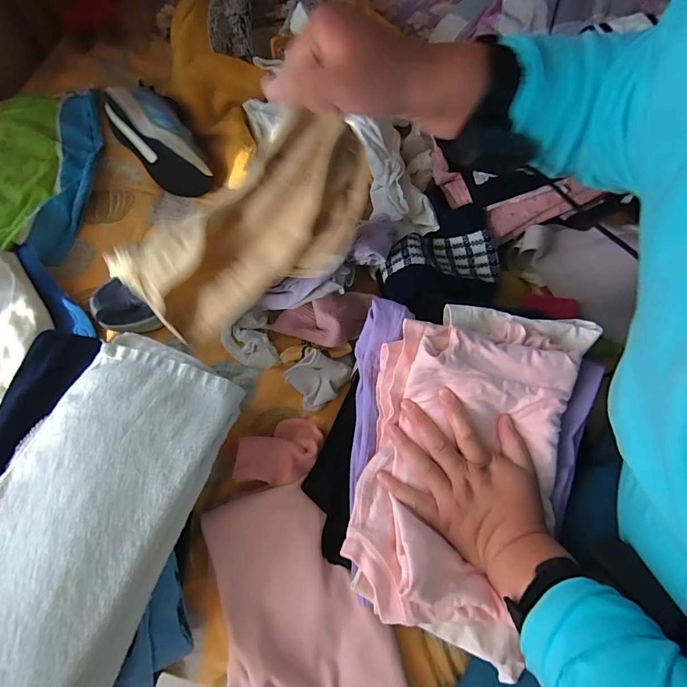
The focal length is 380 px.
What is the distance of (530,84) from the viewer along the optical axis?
0.282 metres

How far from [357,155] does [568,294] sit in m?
0.378

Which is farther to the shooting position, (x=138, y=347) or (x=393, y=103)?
(x=138, y=347)

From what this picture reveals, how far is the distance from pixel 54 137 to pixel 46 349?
39.8cm

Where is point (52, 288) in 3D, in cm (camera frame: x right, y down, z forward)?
(-38.5, -7.4, 48.3)

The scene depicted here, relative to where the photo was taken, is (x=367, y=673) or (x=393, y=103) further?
(x=367, y=673)

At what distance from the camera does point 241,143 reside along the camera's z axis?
56.2 cm

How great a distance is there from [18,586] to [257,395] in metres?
0.272

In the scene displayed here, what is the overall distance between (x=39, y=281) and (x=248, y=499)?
391 mm

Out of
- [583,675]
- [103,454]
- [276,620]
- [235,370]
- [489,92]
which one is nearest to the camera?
[583,675]

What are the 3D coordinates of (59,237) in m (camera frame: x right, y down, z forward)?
(-0.408, -0.153, 0.518)

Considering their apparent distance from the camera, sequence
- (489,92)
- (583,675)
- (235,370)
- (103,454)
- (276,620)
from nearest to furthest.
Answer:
1. (583,675)
2. (489,92)
3. (103,454)
4. (276,620)
5. (235,370)

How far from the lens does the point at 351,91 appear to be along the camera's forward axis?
0.260m

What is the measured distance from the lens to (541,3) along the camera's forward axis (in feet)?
1.967

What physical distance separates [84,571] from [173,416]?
132mm

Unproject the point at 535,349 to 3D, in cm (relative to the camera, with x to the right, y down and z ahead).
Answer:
(18.0, 0.4, 36.9)

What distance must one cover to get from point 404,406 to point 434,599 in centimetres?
16.2

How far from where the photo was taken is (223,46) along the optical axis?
1.870ft

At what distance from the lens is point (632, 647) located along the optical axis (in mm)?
245

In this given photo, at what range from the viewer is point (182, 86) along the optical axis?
570 millimetres

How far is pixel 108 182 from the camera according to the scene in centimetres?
57.7

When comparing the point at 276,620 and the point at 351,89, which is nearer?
the point at 351,89

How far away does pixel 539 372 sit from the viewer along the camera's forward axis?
37.4cm
